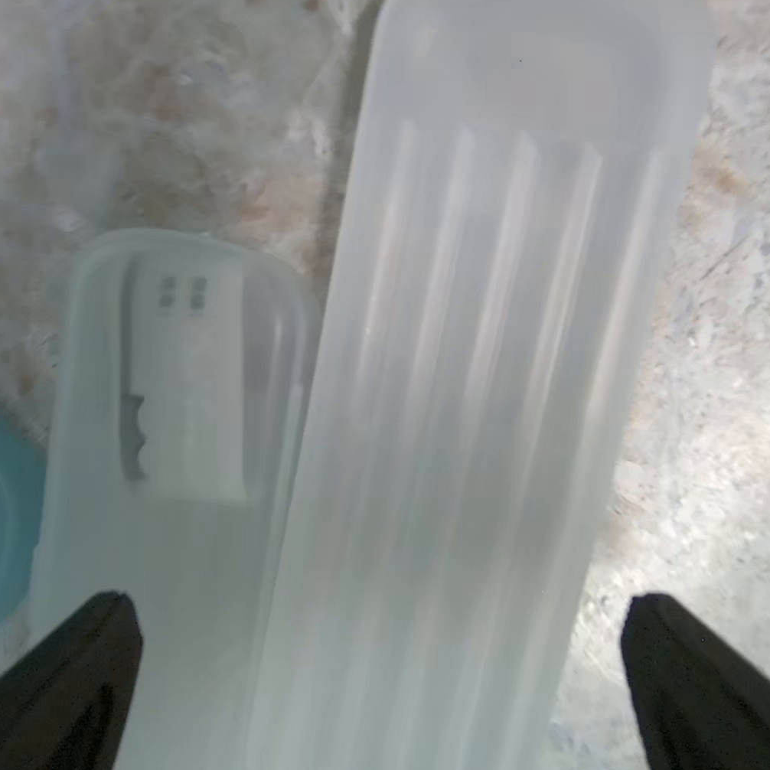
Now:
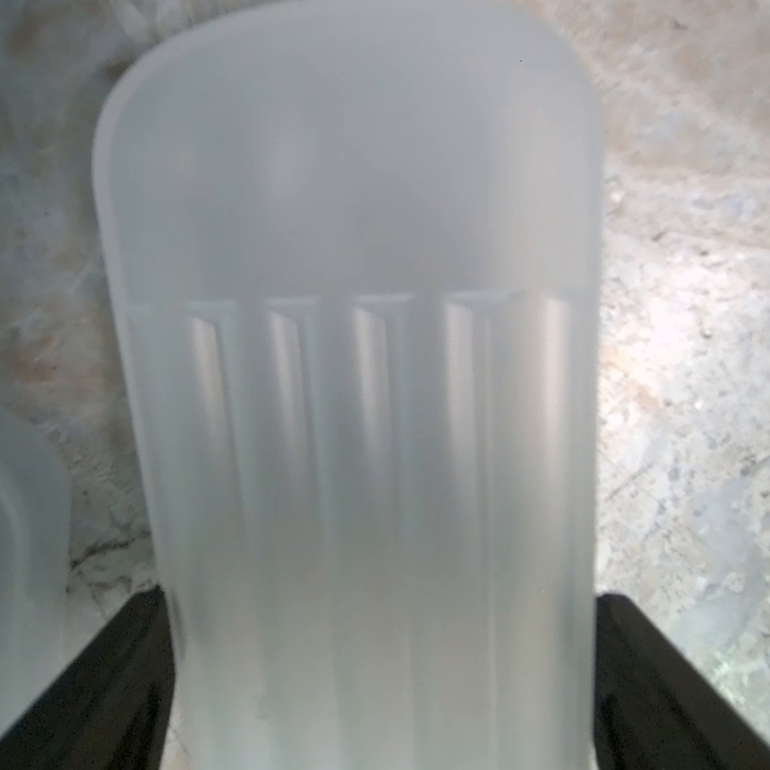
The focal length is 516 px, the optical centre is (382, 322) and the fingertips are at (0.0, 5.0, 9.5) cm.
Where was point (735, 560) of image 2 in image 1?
out of view
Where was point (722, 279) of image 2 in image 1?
out of view
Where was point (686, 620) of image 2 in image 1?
out of view
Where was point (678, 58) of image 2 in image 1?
out of view
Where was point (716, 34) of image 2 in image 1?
out of view
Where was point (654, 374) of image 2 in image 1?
[733, 159]
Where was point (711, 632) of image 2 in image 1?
out of view
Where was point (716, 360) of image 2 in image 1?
out of view
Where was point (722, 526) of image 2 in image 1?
out of view
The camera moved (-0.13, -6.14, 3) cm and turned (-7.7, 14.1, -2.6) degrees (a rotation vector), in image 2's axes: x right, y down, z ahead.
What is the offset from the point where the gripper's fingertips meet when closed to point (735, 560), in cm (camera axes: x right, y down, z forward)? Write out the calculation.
Match in image 1: out of view, so can't triangulate
Depth ~ 11.5 cm
Right of the camera ~ 7.9 cm
Down from the camera ~ 5.0 cm
From the fingertips = (right, down, depth) - fingertips = (7.9, 5.0, 11.5) - (0.0, 5.0, 9.5) = (7.9, 0.0, 2.0) cm
Would closing now pinch that exact spot? no
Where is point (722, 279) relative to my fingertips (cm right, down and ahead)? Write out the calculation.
Match in image 1: out of view, so can't triangulate
Depth ~ 10.3 cm
Right of the camera = (x - centre x) * depth / focal length = (722 - 382) * 10.3 / 516 = 6.8 cm
Down from the camera = (y - centre y) * depth / focal length = (279 - 322) * 10.3 / 516 = -0.9 cm
From the fingertips = (right, down, depth) - fingertips = (6.8, -0.9, 10.3) - (0.0, 5.0, 9.5) = (6.8, -5.9, 0.8) cm
Would closing now pinch that exact spot? no
